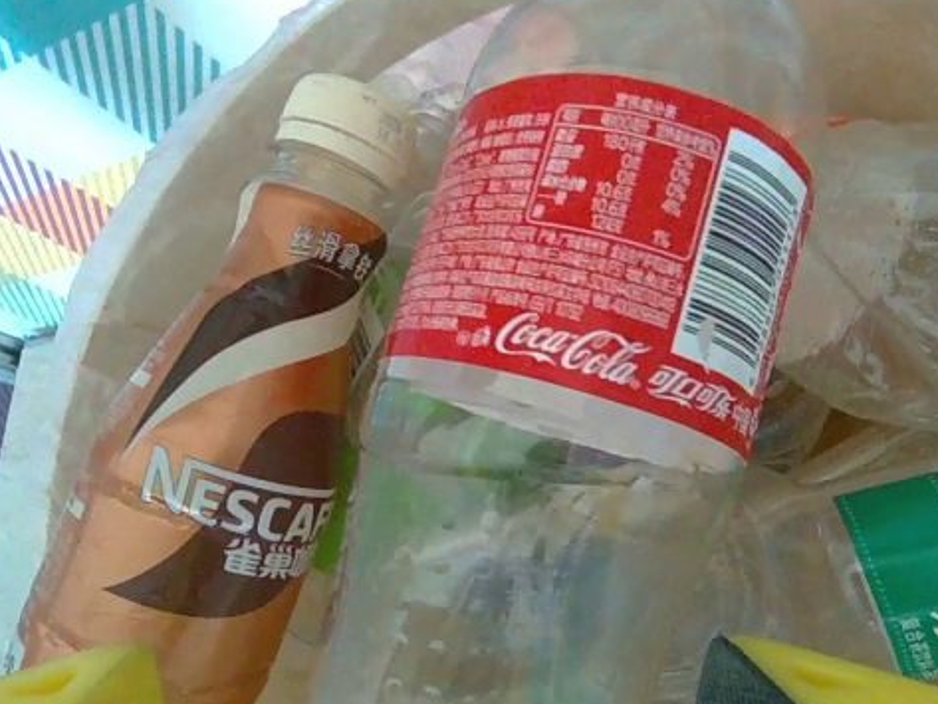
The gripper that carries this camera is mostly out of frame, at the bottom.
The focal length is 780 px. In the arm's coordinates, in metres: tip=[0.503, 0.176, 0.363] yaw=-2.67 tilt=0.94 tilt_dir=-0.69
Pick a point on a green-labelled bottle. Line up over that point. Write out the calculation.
Green-labelled bottle: pixel (923, 566)
Where the gripper would land: (467, 682)
Gap right in the picture: about 0.057 m
Gap up in the picture: about 0.018 m
Picture right, in the arm's axes = (cos(yaw), sin(yaw)) = (cos(-2.67), sin(-2.67)) = (-0.891, -0.454)
Picture up, in the arm's axes = (-sin(yaw), cos(yaw)) = (0.454, -0.891)
Move = gap right * picture right + gap up * picture up = 0.057 * (-0.891, -0.454) + 0.018 * (0.454, -0.891) = (-0.043, -0.042) m
Goal = tip + move = (0.503, 0.176) + (-0.043, -0.042) = (0.460, 0.134) m
Length of the move = sqrt((-0.043)^2 + (-0.042)^2) = 0.060 m
Lined up before moving (within 0.02 m)? 0.060 >= 0.02, so no
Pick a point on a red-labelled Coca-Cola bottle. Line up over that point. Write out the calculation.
Red-labelled Coca-Cola bottle: pixel (586, 266)
Where the gripper would land: (467, 682)
Gap right in the picture: about 0.021 m
Gap up in the picture: about 0.053 m
Picture right, in the arm's axes = (cos(yaw), sin(yaw)) = (cos(-2.67), sin(-2.67)) = (-0.891, -0.454)
Picture up, in the arm's axes = (-sin(yaw), cos(yaw)) = (0.454, -0.891)
Move = gap right * picture right + gap up * picture up = 0.021 * (-0.891, -0.454) + 0.053 * (0.454, -0.891) = (0.005, -0.057) m
Goal = tip + move = (0.503, 0.176) + (0.005, -0.057) = (0.508, 0.119) m
Length of the move = sqrt(0.005^2 + (-0.057)^2) = 0.057 m
Lined up before moving (within 0.02 m)? 0.057 >= 0.02, so no
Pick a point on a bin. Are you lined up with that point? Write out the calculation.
Bin: pixel (139, 207)
Where the gripper would land: (467, 682)
Gap right in the picture: about -0.118 m
Gap up in the picture: about 0.132 m
Picture right, in the arm's axes = (cos(yaw), sin(yaw)) = (cos(-2.67), sin(-2.67)) = (-0.891, -0.454)
Picture up, in the arm's axes = (-sin(yaw), cos(yaw)) = (0.454, -0.891)
Move = gap right * picture right + gap up * picture up = -0.118 * (-0.891, -0.454) + 0.132 * (0.454, -0.891) = (0.165, -0.064) m
Goal = tip + move = (0.503, 0.176) + (0.165, -0.064) = (0.668, 0.112) m
Length of the move = sqrt(0.165^2 + (-0.064)^2) = 0.177 m
Lined up (within 0.02 m)? 0.177 >= 0.02, so no
